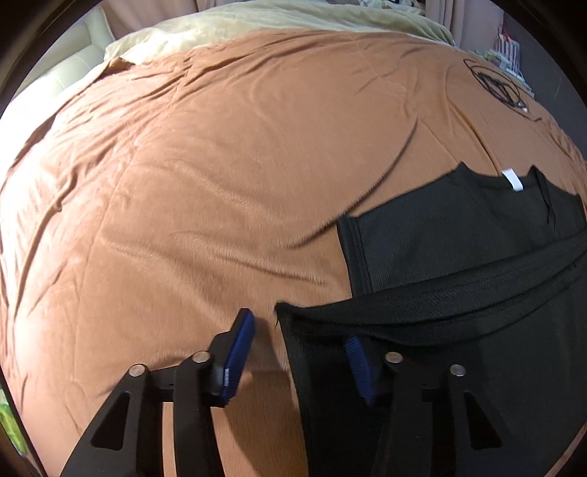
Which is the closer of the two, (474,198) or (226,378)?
(226,378)

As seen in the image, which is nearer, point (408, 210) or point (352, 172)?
point (408, 210)

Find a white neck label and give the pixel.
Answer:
[513, 181]

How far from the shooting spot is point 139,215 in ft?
0.548

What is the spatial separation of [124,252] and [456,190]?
0.891ft

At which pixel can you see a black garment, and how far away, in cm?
(458, 235), 11.8 cm

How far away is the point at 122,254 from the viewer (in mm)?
149

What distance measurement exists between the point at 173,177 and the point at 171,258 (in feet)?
0.300

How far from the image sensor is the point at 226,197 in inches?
6.27

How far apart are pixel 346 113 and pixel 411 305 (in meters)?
0.196

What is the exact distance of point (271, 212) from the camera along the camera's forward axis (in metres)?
0.148

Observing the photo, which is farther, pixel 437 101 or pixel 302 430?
pixel 437 101

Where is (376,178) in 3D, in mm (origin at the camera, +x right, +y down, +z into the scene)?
(62, -55, 154)

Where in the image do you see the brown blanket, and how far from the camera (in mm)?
(220, 165), 178 mm

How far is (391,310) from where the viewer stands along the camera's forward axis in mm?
98

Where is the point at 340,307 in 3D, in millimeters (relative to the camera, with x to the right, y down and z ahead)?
(22, 27, 104)

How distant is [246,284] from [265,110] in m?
0.194

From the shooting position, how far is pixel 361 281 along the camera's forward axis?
11.5 cm

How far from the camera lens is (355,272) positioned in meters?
0.118

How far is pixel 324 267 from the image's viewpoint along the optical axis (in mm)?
128
